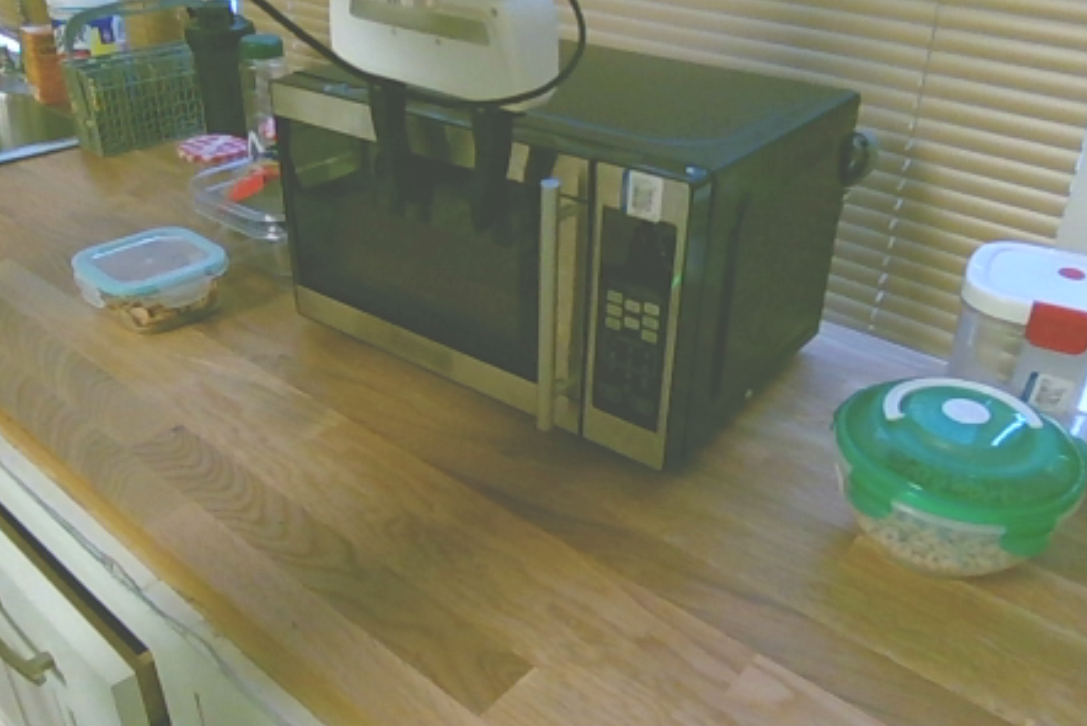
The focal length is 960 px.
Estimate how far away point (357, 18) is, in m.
0.689
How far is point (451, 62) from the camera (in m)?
0.639
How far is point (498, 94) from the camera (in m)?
0.621
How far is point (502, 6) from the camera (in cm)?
58.0
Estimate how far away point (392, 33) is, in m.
0.669
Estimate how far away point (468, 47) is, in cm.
62.3
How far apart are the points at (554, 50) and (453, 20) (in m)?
0.071
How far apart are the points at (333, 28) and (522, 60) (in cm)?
19.2
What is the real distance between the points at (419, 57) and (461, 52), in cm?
4.3
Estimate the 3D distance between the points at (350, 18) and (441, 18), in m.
0.095
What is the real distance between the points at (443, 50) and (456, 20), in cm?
2.3
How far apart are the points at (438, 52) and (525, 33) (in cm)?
7.8
